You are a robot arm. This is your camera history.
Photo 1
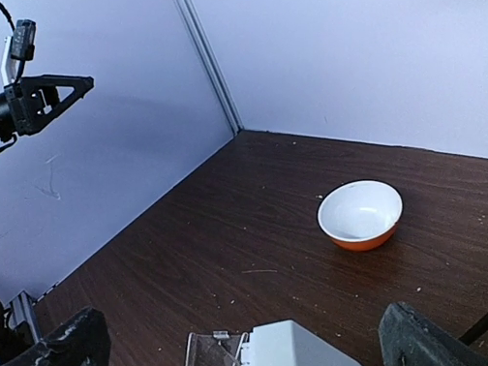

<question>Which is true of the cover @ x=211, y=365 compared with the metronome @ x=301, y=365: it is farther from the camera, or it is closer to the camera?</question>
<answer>farther</answer>
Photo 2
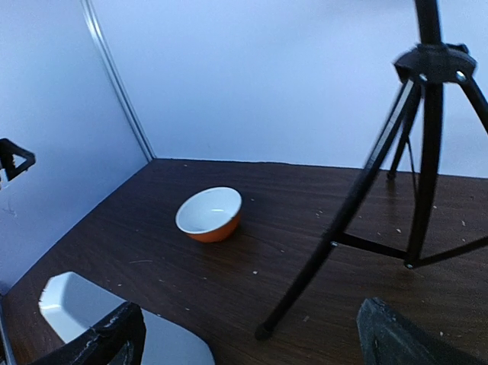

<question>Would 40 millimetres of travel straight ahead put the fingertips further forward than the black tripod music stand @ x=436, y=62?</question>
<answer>no</answer>
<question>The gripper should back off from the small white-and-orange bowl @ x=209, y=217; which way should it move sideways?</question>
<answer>right</answer>
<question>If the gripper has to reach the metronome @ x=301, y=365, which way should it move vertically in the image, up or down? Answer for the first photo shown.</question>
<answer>down</answer>
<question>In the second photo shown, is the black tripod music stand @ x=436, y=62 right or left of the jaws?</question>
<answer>right</answer>
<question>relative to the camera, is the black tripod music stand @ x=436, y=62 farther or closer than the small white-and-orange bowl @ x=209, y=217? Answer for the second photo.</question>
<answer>closer</answer>
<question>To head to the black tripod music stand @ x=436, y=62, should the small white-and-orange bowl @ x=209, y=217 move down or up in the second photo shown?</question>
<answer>up</answer>
